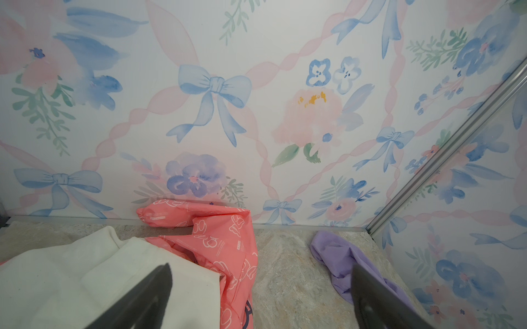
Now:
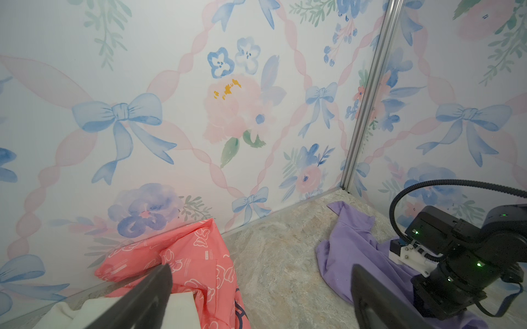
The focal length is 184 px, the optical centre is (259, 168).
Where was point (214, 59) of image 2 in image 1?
[315, 67]
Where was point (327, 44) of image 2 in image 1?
[425, 92]
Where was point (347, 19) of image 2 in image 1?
[459, 74]
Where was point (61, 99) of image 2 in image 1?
[175, 55]
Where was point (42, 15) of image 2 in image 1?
out of view
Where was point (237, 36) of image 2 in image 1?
[346, 53]
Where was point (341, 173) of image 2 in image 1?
[372, 217]
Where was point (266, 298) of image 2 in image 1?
[271, 306]
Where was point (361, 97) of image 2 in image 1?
[430, 155]
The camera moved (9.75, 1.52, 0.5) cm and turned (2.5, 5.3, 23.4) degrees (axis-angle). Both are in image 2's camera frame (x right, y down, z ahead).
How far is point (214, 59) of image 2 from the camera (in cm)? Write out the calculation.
In image 1: (315, 67)
Lens distortion: small, but non-square pixels can throw off triangulation
Depth ≈ 41.2 cm
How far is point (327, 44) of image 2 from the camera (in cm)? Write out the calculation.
In image 1: (425, 92)
Lens distortion: small, but non-square pixels can throw off triangulation
Depth ≈ 55.2 cm
